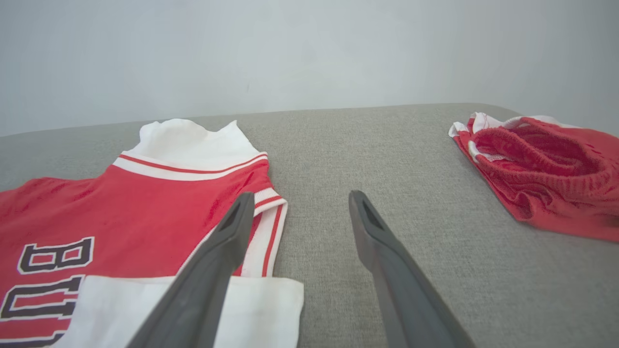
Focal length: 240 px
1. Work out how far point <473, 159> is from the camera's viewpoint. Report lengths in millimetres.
229 millimetres
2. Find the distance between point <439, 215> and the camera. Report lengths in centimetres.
19 centimetres
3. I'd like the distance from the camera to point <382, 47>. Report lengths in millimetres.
478 millimetres
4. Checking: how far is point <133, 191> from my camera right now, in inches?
8 inches
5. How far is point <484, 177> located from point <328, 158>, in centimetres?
15 centimetres
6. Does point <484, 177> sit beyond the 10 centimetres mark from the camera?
Yep
